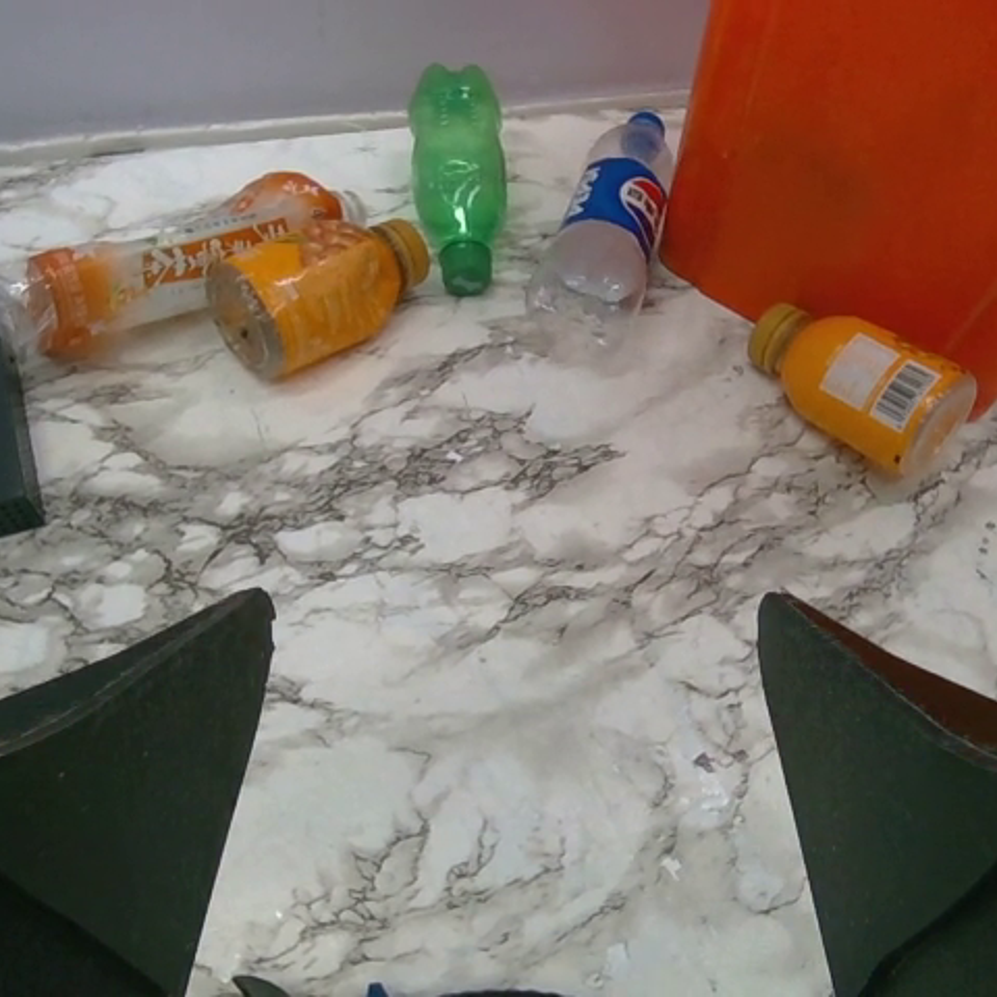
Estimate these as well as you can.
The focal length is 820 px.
(1) Would the right arm have the shorter reach to the orange-labelled bottle located at <892, 399>, if arms stood at the photo's left and right edges?
Solution: yes
(2) In a horizontally mirrored copy of this shot, the green-capped bottle located at <457, 171> sits on which side of the orange-labelled bottle located at <892, 399>, left or right?
Solution: right
